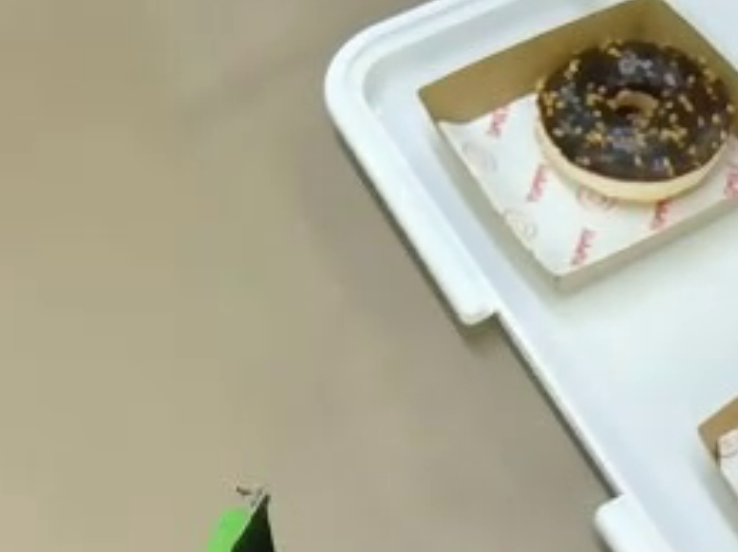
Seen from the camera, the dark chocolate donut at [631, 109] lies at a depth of 48.0 centimeters.
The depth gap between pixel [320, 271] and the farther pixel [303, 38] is 8.4 centimeters.
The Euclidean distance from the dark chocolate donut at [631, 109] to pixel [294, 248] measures 17.6 centimeters.
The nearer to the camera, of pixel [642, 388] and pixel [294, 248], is pixel [642, 388].
